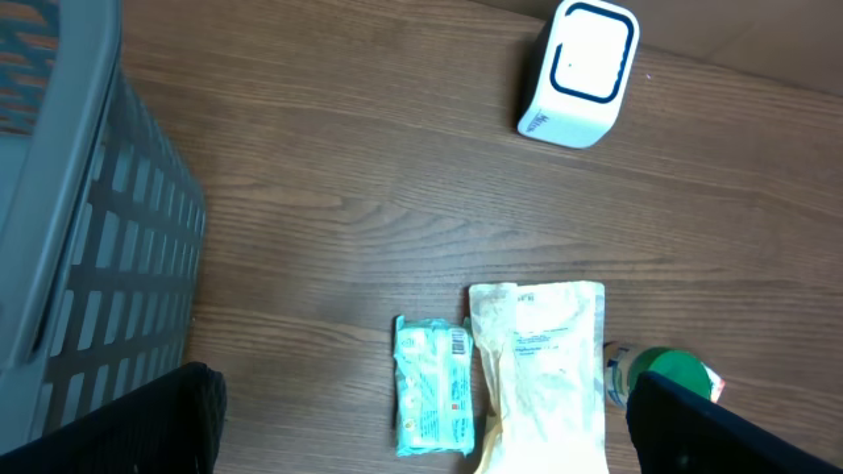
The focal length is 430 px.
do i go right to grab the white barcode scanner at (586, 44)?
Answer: Yes
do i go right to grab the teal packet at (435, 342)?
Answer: Yes
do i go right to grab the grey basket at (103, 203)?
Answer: No
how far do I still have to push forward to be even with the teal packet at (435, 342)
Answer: Approx. 247 millimeters
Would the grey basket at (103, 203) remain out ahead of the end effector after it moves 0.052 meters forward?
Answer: Yes
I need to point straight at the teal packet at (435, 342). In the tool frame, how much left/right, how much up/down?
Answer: 11 millimeters to the right; 194 millimeters down
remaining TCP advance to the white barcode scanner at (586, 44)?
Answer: Approx. 384 millimeters
